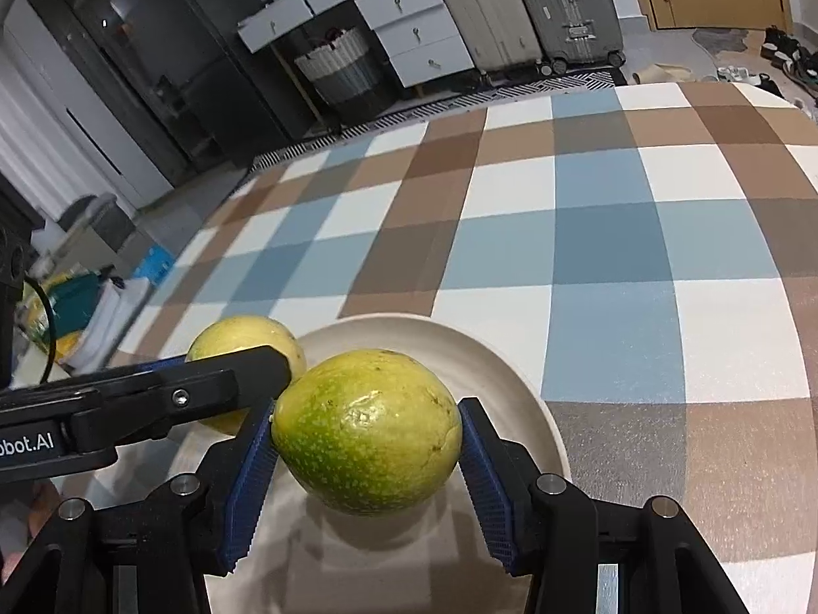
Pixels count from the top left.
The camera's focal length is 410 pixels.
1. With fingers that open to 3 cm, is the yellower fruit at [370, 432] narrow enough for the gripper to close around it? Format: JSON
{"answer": false}
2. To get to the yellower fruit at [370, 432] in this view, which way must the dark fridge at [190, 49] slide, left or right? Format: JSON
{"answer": "right"}
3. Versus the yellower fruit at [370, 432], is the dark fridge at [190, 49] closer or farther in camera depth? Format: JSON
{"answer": "farther"}
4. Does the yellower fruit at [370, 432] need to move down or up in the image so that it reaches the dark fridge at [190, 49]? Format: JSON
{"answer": "up"}
